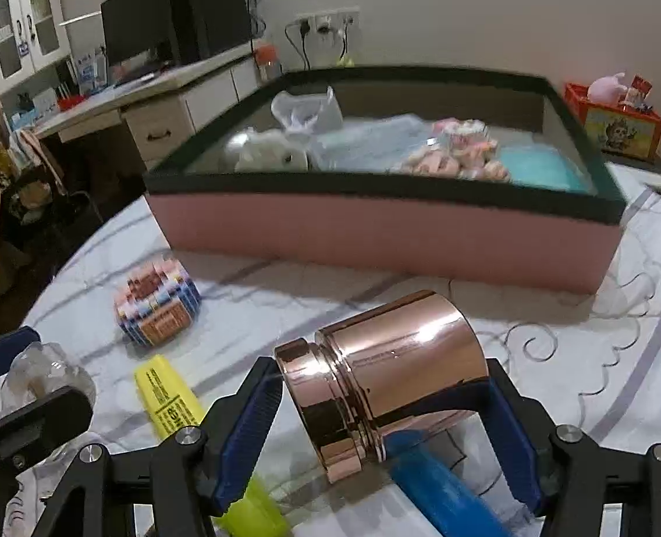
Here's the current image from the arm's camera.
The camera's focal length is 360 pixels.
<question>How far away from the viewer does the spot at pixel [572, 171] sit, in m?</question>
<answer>0.169 metres</answer>
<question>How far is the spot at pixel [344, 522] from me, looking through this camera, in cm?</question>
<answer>9.0 centimetres</answer>
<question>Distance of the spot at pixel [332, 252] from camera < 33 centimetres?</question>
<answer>Yes</answer>
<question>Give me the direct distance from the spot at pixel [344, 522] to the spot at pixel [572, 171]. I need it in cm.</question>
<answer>20.9 centimetres</answer>
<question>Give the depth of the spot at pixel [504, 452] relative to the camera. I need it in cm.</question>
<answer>7.8 centimetres</answer>
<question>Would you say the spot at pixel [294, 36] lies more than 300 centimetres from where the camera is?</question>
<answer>No</answer>
